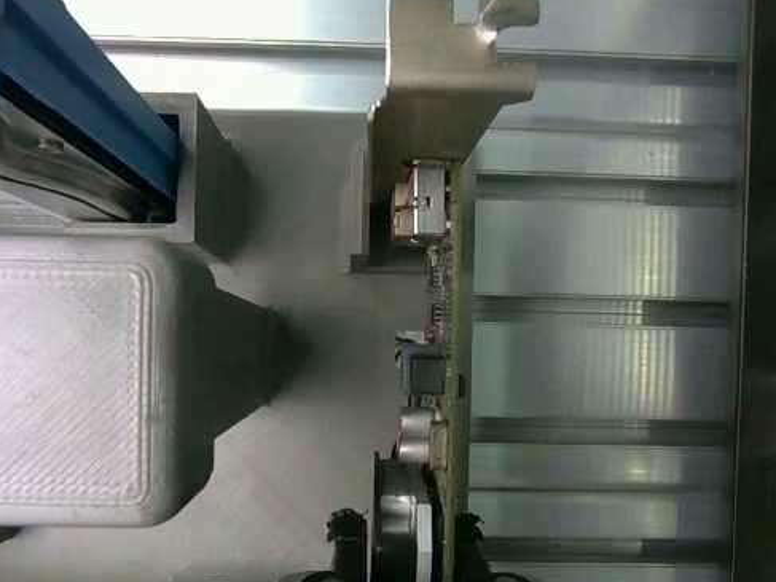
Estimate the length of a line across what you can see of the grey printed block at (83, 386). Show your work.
Real span ≈ 2.7 cm
Endpoints: (81, 525), (86, 236)
Apparent span = √((86 − 81)² + (525 − 236)²) = 289 px
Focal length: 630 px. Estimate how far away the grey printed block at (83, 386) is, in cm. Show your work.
Depth = focal length × real span / apparent span = 630 × 2.7 / 289 = 5.9 cm
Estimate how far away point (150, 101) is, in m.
0.158
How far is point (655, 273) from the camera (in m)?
0.202
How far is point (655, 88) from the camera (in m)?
0.200
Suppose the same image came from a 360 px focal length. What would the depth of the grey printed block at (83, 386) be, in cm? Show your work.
Depth = focal length × real span / apparent span = 360 × 2.7 / 289 = 3.4 cm
